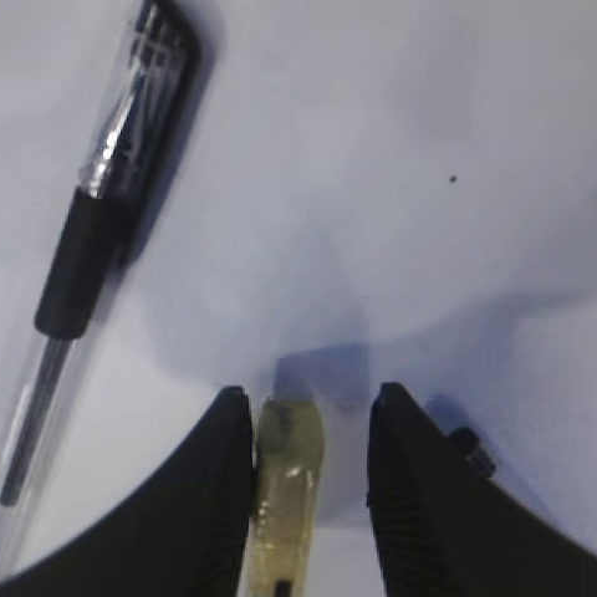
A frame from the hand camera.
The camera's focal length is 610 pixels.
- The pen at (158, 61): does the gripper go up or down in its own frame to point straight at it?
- up
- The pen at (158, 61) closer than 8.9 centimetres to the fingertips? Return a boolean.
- true
